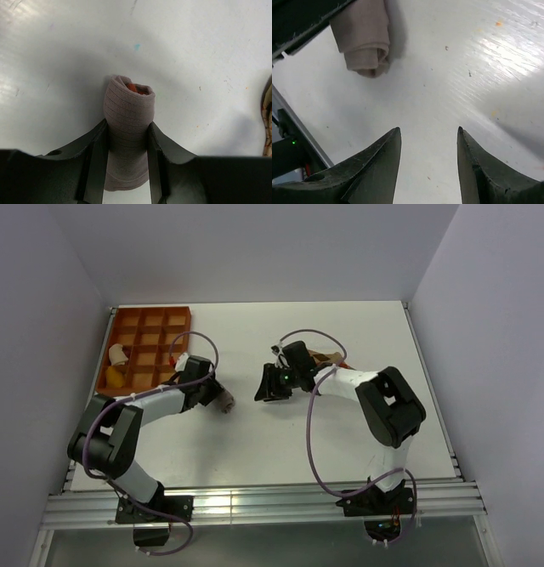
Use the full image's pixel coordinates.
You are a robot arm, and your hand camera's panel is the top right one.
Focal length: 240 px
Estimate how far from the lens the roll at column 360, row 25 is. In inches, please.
7.6 in

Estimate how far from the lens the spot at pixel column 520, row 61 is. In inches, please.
5.3 in

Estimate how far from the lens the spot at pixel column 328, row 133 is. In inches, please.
15.5 in

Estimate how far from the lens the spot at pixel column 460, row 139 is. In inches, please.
5.1 in

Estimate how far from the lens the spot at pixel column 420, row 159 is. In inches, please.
9.2 in

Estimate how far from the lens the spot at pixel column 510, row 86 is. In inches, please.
5.7 in

